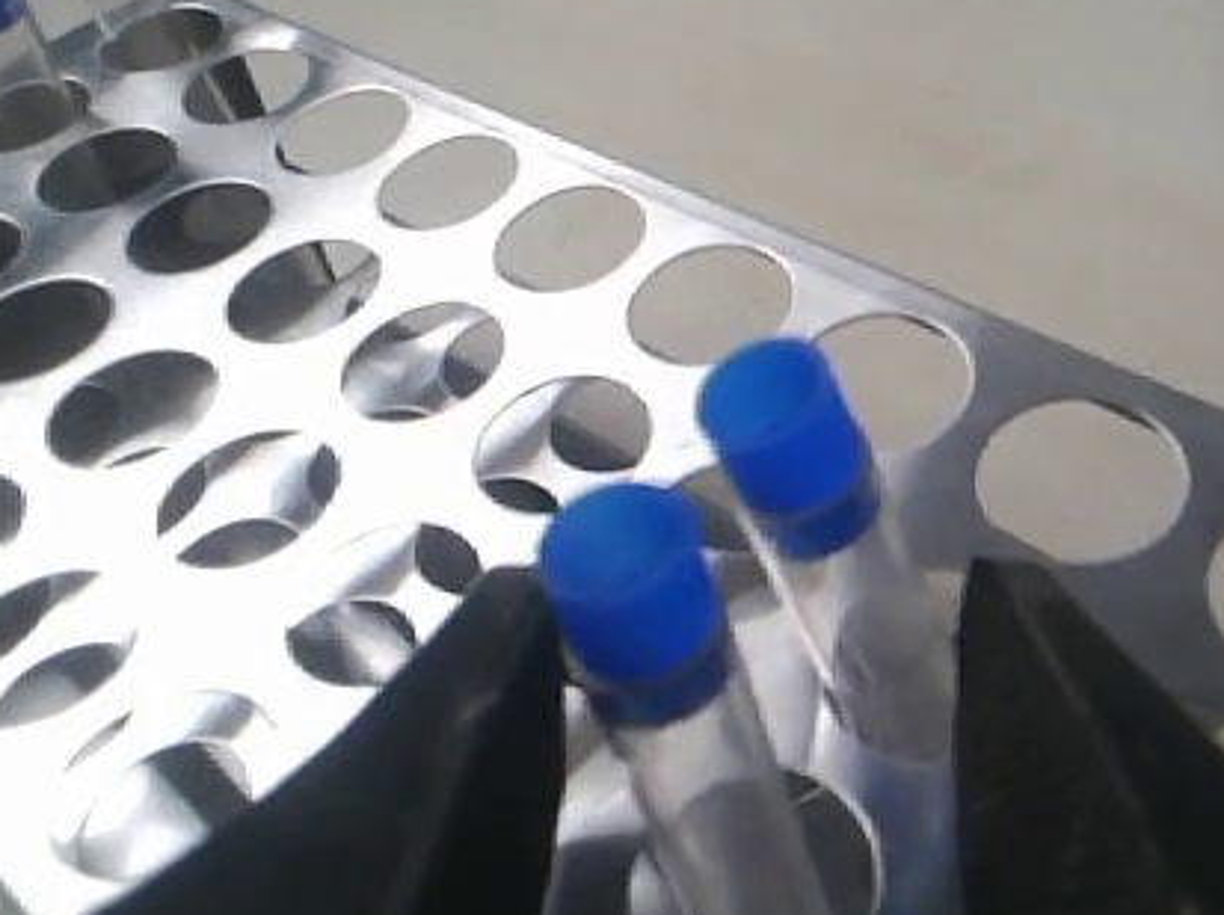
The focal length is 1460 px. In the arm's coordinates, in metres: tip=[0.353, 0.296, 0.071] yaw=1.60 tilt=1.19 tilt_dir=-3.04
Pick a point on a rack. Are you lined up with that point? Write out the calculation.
Rack: at (1198, 522)
Where the gripper would land, going straight down: (797, 770)
Error right in the picture: about 0.040 m
Error up in the picture: about 0.023 m
Picture right, in the arm's axes = (cos(yaw), sin(yaw)) = (cos(1.60), sin(1.60)) = (-0.029, 1.000)
Picture up, in the arm's axes = (-sin(yaw), cos(yaw)) = (-1.000, -0.029)
Move = error right * picture right + error up * picture up = 0.040 * (-0.029, 1.000) + 0.023 * (-1.000, -0.029) = (-0.024, 0.039) m
New position = tip + move = (0.353, 0.296) + (-0.024, 0.039) = (0.329, 0.335) m
Distance to move = sqrt((-0.024)^2 + 0.039^2) = 0.046 m
Lined up (within 0.02 m)? 0.046 >= 0.02, so no
